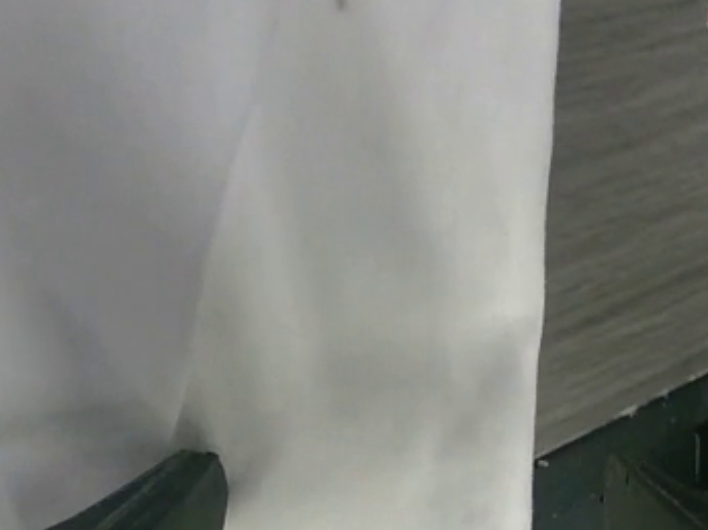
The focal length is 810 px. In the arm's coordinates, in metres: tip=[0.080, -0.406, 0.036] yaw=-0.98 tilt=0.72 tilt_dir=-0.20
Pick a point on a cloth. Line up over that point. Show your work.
Cloth: at (150, 172)
Spot straight below the gripper: (358, 441)
Error right in the image ≈ -0.035 m
Error up in the image ≈ 0.056 m
Image right, in the arm's axes = (cos(yaw), sin(yaw)) = (cos(-0.98), sin(-0.98)) = (0.557, -0.830)
Image up, in the arm's axes = (-sin(yaw), cos(yaw)) = (0.830, 0.557)
Move = error right * image right + error up * image up = -0.035 * (0.557, -0.830) + 0.056 * (0.830, 0.557) = (0.027, 0.060) m
New position = tip + move = (0.080, -0.406) + (0.027, 0.060) = (0.107, -0.346) m
Length of the move = sqrt(0.027^2 + 0.060^2) = 0.066 m
Lined up to begin with (within 0.02 m)? 0.066 >= 0.02, so no
